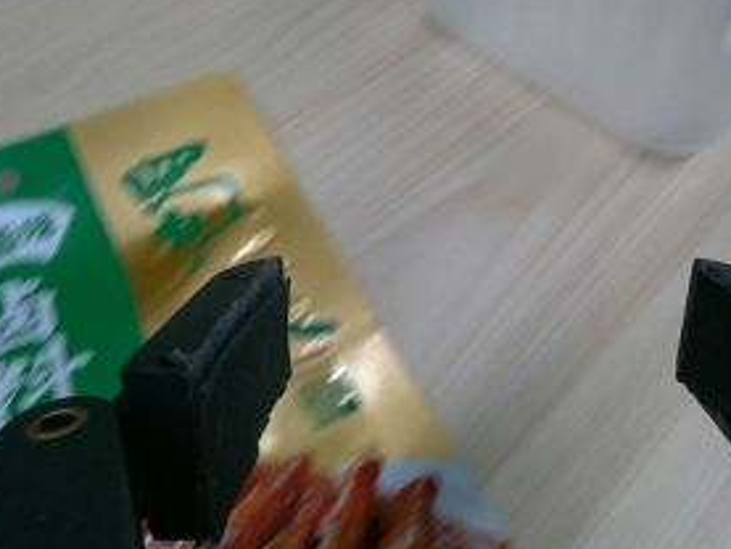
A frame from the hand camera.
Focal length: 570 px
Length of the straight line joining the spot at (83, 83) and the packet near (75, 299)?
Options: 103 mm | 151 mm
103 mm
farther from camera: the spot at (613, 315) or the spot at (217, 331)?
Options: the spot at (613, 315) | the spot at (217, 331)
the spot at (613, 315)
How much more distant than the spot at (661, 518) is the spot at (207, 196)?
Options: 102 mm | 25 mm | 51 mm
51 mm
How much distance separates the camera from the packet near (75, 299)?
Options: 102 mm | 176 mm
176 mm
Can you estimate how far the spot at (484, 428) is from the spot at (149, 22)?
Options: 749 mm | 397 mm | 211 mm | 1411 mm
211 mm
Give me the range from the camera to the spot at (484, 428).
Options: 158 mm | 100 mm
158 mm
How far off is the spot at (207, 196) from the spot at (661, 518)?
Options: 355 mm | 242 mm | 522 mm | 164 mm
164 mm
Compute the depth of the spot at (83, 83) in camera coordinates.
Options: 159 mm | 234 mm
234 mm
